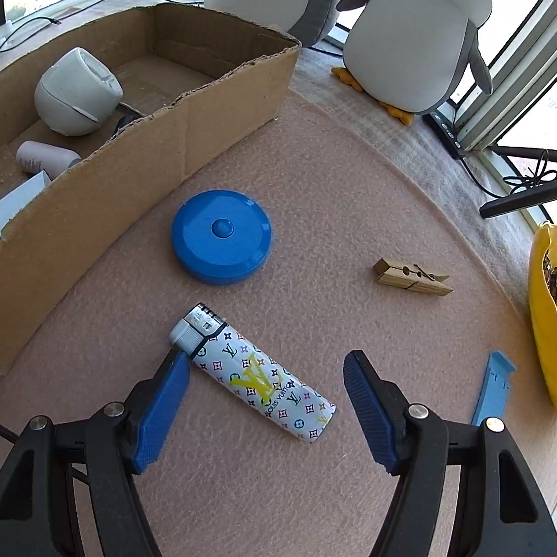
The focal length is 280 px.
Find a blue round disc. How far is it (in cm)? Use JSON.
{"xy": [221, 237], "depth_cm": 13.2}
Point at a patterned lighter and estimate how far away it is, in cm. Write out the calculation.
Pixel: (255, 379)
Opposite edges: (235, 396), (267, 355)
Size in pixels = sqrt((267 - 235)**2 + (396 - 355)**2) = 52 px
Real size ~ 2.3 cm
Depth = focal length * real size / size in pixels = 280 * 2.3 / 52 = 12.4 cm
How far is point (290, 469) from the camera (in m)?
0.113
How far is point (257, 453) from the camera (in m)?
0.114
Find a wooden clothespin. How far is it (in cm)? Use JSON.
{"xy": [411, 276], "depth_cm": 15.2}
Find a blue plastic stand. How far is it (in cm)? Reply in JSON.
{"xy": [493, 388], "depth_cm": 14.8}
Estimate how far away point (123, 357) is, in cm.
11.6
